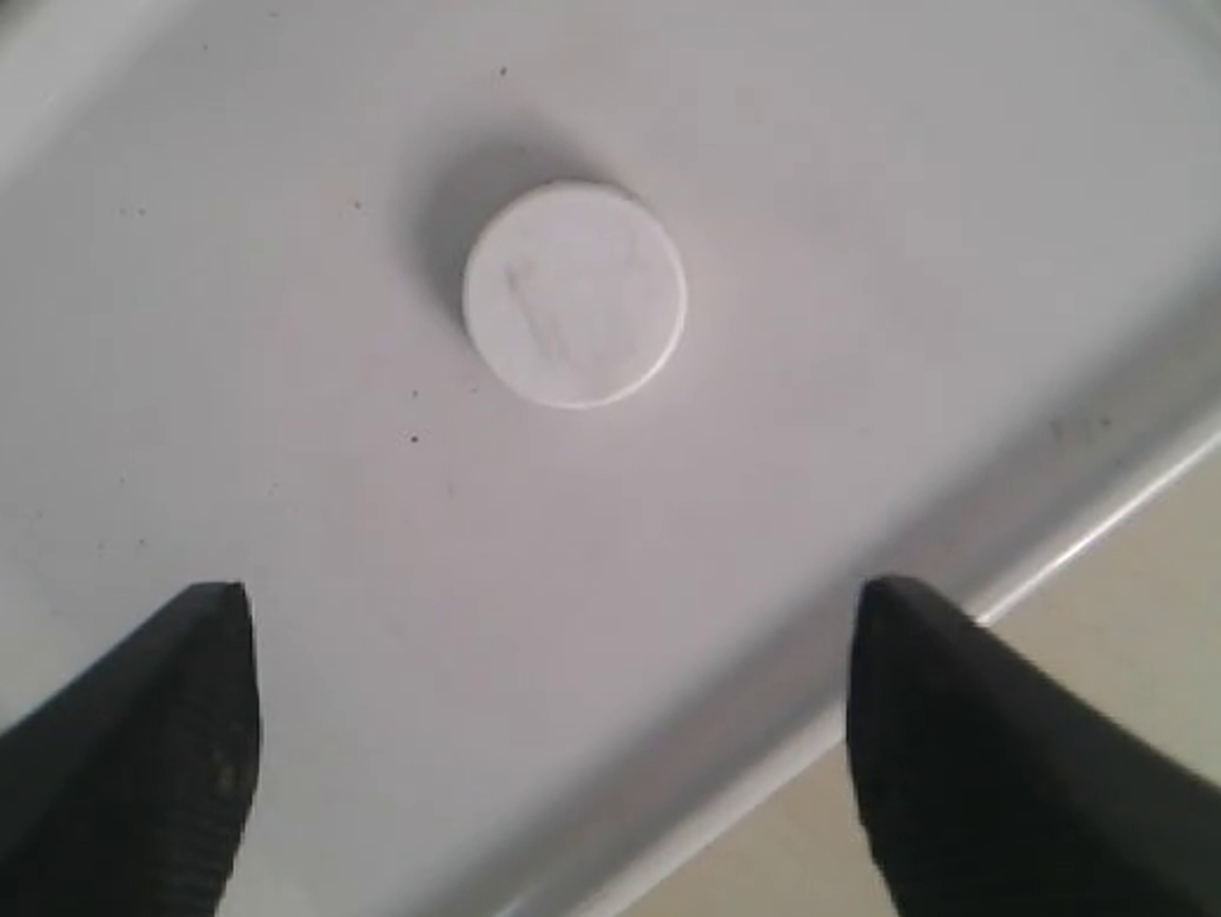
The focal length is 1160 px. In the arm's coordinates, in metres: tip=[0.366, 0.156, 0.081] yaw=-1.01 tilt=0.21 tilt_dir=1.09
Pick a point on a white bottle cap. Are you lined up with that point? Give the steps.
White bottle cap: pixel (578, 293)
Going straight down, the gripper lands at: (599, 430)
Error right in the picture: about -0.004 m
Error up in the picture: about 0.027 m
Picture right, in the arm's axes = (cos(yaw), sin(yaw)) = (cos(-1.01), sin(-1.01)) = (0.532, -0.847)
Picture up, in the arm's axes = (-sin(yaw), cos(yaw)) = (0.847, 0.532)
Move = error right * picture right + error up * picture up = -0.004 * (0.532, -0.847) + 0.027 * (0.847, 0.532) = (0.021, 0.018) m
New position = tip + move = (0.366, 0.156) + (0.021, 0.018) = (0.387, 0.174) m
Length of the move = sqrt(0.021^2 + 0.018^2) = 0.028 m
Lined up (within 0.02 m)? 0.028 >= 0.02, so no
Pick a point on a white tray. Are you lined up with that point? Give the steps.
White tray: pixel (927, 107)
Going straight down, the gripper lands at: (599, 430)
Error right in the picture: about 0.056 m
Error up in the picture: about 0.061 m
Picture right, in the arm's axes = (cos(yaw), sin(yaw)) = (cos(-1.01), sin(-1.01)) = (0.532, -0.847)
Picture up, in the arm's axes = (-sin(yaw), cos(yaw)) = (0.847, 0.532)
Move = error right * picture right + error up * picture up = 0.056 * (0.532, -0.847) + 0.061 * (0.847, 0.532) = (0.081, -0.015) m
New position = tip + move = (0.366, 0.156) + (0.081, -0.015) = (0.447, 0.141) m
Length of the move = sqrt(0.081^2 + (-0.015)^2) = 0.082 m
Lined up (within 0.02 m)? 0.082 >= 0.02, so no
